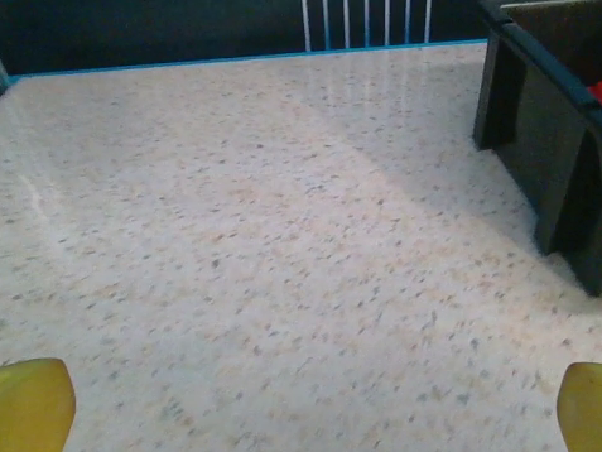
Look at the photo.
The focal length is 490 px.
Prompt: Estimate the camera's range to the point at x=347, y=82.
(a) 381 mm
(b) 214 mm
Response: (a)

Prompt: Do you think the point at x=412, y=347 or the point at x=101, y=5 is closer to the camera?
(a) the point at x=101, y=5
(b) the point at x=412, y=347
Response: (b)

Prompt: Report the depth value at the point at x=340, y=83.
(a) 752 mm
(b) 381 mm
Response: (b)

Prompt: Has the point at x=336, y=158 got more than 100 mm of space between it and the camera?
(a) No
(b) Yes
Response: (b)

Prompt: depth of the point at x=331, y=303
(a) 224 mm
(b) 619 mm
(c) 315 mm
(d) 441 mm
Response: (a)

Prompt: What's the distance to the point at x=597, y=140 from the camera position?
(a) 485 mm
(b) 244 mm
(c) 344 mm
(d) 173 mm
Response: (d)

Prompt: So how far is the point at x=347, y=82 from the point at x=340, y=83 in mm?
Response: 6 mm

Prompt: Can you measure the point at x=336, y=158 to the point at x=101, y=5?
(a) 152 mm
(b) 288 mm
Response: (b)

